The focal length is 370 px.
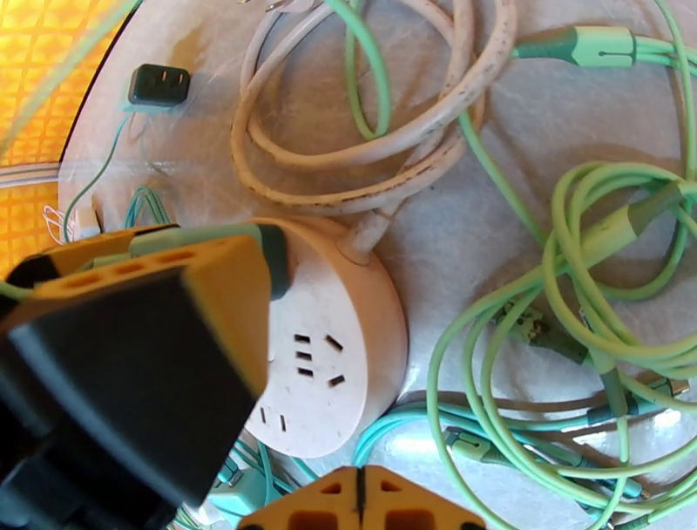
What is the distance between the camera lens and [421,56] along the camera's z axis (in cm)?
11.4

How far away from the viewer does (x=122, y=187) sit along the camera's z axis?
10.97 inches

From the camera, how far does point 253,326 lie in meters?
0.08

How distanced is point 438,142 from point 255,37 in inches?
4.88

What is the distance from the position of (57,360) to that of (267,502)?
180 millimetres

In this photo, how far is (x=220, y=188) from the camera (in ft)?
0.61

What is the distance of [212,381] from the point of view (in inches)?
2.75

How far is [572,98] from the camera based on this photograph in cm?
8.9

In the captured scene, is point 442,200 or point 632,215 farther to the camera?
point 442,200

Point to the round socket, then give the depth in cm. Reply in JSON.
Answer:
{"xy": [340, 349], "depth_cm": 12.1}

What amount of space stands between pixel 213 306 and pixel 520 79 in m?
0.11

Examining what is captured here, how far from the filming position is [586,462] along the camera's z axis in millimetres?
99

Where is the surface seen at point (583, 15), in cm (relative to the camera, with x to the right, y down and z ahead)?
(7.5, -9.2, 7.7)

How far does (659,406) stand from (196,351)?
0.13 meters

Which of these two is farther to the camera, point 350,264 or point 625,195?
point 350,264

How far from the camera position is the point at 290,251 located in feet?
0.41

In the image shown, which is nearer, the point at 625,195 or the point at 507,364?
the point at 625,195

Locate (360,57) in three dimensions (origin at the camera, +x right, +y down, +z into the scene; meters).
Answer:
(-0.001, -0.093, 0.128)
